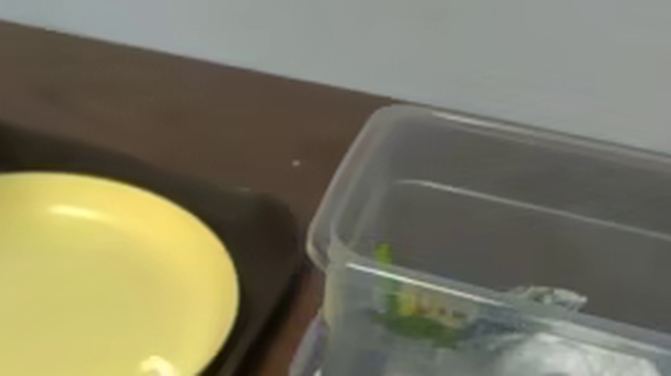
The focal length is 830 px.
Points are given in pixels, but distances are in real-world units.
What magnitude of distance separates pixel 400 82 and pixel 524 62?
3.53 inches

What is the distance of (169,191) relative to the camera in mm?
455

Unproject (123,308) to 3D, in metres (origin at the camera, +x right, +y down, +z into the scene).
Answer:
(-0.096, 0.054, 0.365)

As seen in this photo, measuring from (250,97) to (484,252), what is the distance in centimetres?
27.5

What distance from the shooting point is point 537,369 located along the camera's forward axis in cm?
27.7

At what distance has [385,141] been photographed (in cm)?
32.7

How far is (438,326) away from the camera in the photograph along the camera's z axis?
26.9cm

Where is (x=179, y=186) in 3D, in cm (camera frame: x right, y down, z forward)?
(-8.9, -0.1, 46.1)

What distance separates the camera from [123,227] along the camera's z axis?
0.410 metres

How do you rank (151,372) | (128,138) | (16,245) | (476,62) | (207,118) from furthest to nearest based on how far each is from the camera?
(476,62), (207,118), (128,138), (16,245), (151,372)

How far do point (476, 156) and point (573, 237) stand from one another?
0.185ft

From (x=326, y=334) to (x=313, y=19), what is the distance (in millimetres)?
366

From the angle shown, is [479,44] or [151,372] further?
[479,44]

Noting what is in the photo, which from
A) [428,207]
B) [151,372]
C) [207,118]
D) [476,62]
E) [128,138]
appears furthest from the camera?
[476,62]

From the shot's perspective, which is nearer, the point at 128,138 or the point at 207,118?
the point at 128,138

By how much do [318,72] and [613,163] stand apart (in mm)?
317

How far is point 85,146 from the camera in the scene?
48.0cm

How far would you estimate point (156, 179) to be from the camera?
0.465 m

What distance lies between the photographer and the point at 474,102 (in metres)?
0.612

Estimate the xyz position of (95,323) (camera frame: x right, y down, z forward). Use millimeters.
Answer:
(-105, 59, 354)

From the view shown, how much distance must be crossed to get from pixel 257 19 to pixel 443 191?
0.310m

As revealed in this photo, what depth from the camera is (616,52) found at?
1.877ft
